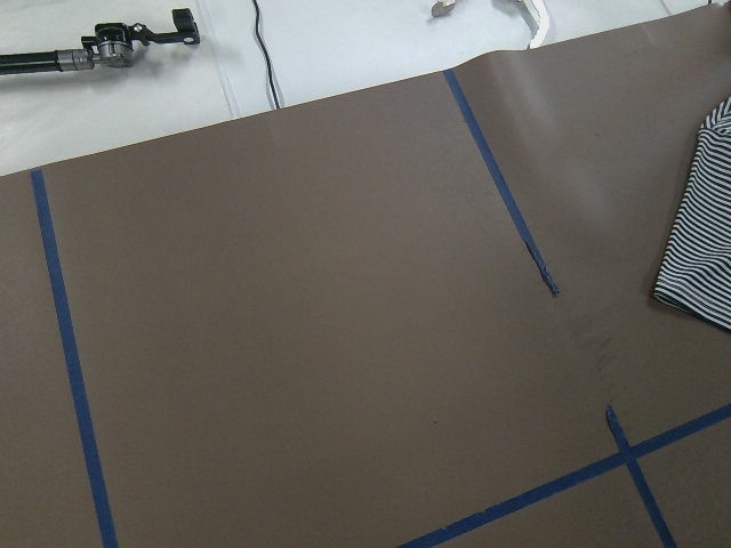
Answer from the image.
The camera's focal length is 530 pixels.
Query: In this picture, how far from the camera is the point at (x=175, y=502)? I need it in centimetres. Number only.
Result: 39.8
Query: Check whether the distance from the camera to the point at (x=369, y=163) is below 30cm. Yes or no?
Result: no
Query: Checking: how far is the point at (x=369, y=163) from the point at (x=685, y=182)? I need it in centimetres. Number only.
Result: 31.9
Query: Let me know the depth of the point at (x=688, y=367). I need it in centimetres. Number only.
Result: 47.0
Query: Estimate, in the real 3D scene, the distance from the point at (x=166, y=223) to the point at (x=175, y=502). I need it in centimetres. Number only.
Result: 22.9
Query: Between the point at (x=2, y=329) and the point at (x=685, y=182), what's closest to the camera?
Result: point at (x=2, y=329)
